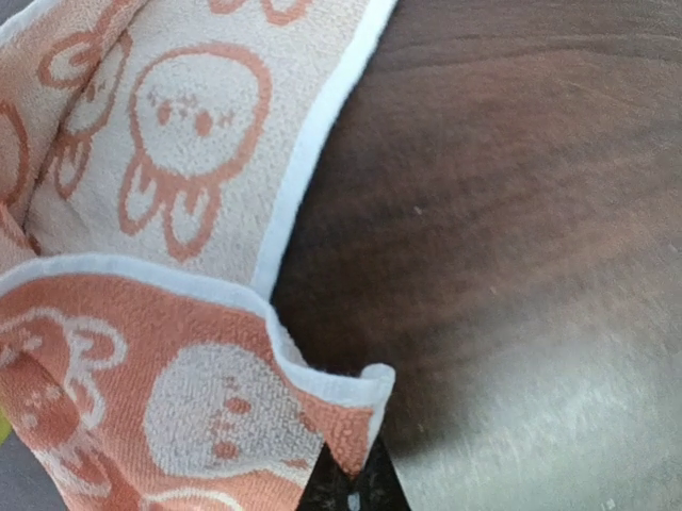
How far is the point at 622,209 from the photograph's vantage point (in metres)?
0.083

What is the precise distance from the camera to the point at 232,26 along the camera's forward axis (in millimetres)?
86

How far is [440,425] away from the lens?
0.312 feet

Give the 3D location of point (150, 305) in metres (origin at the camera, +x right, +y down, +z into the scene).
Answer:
(-0.057, 0.011, 0.091)

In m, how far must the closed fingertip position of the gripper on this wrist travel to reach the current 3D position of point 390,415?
0.015

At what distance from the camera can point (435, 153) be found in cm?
8.9

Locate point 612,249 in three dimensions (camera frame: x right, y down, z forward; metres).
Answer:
(0.076, -0.005, 0.085)

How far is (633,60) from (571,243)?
0.068 m

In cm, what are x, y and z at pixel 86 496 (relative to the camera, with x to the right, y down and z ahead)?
(-11.2, 9.8, 10.2)

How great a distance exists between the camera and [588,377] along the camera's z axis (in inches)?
3.49

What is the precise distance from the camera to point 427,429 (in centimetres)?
9.6

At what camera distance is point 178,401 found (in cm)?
9.1

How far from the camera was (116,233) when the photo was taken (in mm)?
95

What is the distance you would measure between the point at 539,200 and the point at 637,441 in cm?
9.4

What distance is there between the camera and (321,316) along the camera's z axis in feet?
0.314

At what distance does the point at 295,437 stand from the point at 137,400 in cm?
4.9

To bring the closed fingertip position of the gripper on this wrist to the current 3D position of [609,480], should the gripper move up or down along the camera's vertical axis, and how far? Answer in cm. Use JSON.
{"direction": "down", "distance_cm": 2.5}

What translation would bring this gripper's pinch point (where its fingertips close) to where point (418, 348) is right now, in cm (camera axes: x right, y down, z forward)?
(1.7, -3.1, 0.1)

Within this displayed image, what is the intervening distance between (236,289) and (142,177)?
4.6cm

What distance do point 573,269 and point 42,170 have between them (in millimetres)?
181

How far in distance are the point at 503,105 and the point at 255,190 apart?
0.071m

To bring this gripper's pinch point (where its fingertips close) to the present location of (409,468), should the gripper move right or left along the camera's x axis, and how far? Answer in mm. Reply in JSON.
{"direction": "right", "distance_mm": 17}
